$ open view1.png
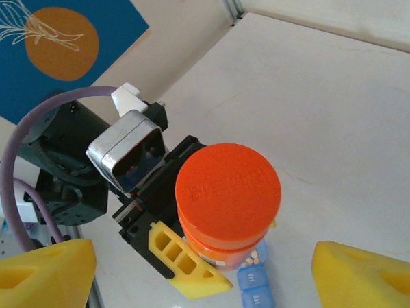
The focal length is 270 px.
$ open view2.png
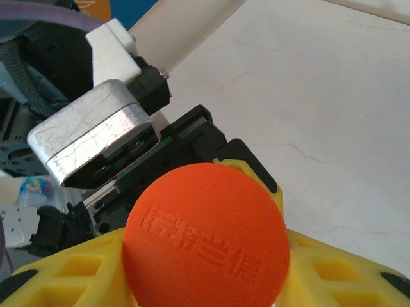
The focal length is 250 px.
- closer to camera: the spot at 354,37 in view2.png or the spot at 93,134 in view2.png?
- The spot at 93,134 in view2.png.
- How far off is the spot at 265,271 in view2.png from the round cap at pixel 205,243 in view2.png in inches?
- ~0.7 inches.
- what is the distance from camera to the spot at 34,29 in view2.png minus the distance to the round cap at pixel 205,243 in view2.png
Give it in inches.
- ~2.7 inches.
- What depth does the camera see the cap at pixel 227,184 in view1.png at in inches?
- ~4.8 inches.
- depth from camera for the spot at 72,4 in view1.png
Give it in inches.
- ~23.0 inches.
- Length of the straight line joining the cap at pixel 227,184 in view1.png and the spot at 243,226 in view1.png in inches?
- ~0.8 inches.
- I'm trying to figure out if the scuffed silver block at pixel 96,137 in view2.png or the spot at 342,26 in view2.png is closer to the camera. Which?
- The scuffed silver block at pixel 96,137 in view2.png.
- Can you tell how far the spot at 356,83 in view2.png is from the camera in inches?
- ~17.2 inches.
